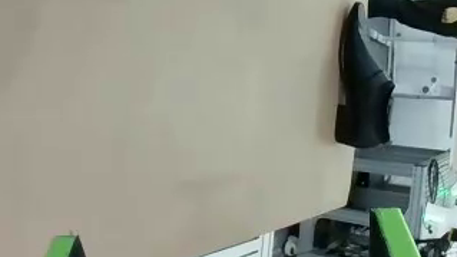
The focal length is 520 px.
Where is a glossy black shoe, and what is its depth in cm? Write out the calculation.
Pixel: (364, 109)
Edges: (339, 74), (386, 76)
Apparent size = √((386 - 339)² + (76 - 74)²) = 47 px
True size ≈ 8.9 cm
Depth = focal length · true size / apparent size = 520 · 8.9 / 47 = 98.5 cm
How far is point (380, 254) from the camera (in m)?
0.129
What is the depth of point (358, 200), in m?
2.783
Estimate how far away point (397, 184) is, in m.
2.754
